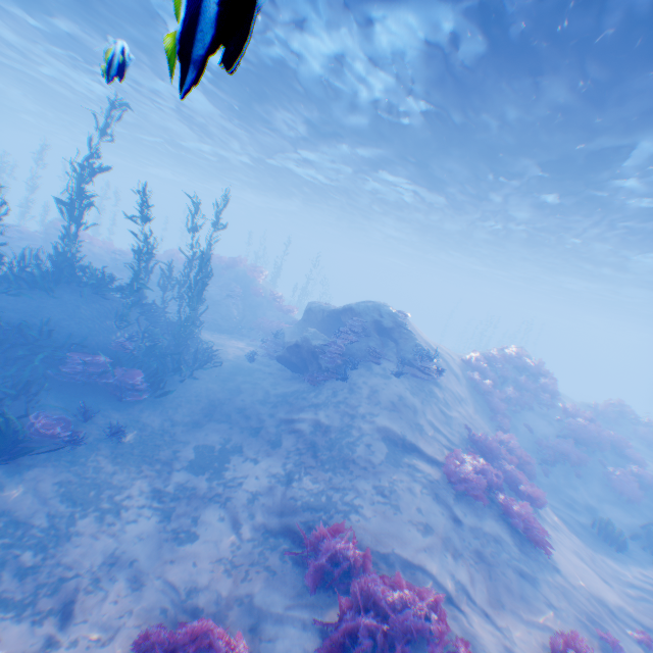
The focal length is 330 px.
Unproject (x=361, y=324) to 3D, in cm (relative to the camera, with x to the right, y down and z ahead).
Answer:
(152, -7, 1409)

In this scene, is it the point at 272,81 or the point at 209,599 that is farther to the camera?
the point at 272,81

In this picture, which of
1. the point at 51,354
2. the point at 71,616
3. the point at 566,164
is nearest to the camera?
the point at 71,616

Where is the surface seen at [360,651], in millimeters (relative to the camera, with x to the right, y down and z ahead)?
(548, 5206, 5230)

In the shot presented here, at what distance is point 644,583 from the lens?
33.7 feet

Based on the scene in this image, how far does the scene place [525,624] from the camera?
6.54m

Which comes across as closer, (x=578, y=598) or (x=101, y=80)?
(x=578, y=598)

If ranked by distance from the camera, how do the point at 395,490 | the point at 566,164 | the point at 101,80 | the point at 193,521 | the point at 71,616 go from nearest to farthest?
the point at 71,616
the point at 193,521
the point at 395,490
the point at 566,164
the point at 101,80

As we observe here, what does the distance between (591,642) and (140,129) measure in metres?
39.2

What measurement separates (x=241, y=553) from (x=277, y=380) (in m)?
7.05

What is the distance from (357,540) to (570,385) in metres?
69.0

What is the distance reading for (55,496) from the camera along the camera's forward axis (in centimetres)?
719

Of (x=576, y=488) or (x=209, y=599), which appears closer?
(x=209, y=599)

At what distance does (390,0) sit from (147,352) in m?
13.3

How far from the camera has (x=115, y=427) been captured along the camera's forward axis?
29.9 ft

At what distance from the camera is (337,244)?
69.1 meters

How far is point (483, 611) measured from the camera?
6535mm

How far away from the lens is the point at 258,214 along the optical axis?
61.2 metres

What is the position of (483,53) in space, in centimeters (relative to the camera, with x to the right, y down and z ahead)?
(459, -801, 958)

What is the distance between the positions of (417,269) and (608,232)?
5051 cm

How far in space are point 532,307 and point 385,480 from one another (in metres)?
78.4

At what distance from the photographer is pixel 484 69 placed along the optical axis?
10.2 meters

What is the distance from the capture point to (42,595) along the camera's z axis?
5773mm
